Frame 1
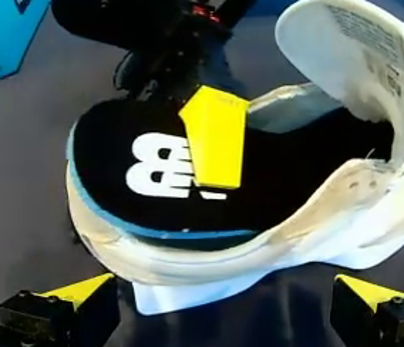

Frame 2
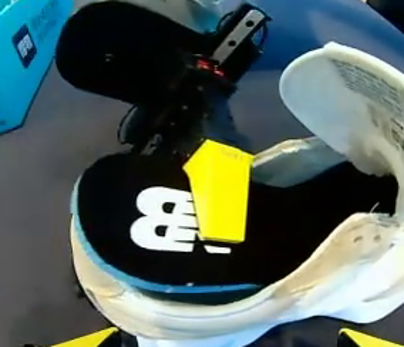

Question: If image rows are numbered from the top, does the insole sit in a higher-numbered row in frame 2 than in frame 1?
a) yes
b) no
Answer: a) yes

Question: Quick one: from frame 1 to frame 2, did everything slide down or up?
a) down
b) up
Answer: a) down

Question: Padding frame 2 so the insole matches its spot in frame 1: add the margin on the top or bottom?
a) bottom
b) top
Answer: a) bottom

